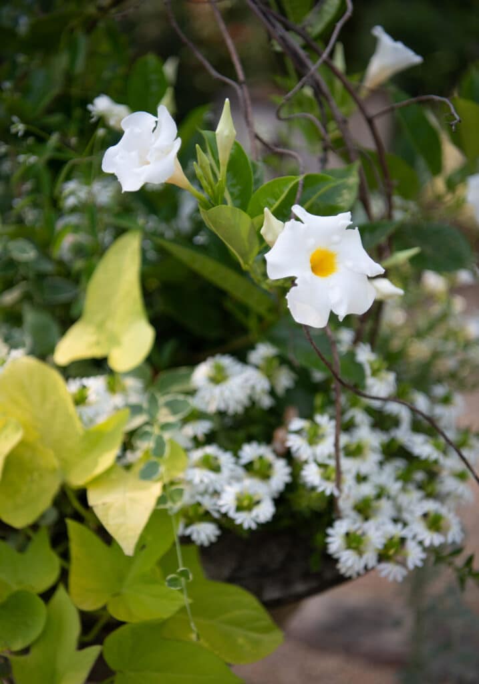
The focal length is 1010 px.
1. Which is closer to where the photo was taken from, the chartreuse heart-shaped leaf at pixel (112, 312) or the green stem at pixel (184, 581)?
the green stem
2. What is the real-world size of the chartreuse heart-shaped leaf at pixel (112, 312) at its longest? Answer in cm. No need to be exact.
9 cm
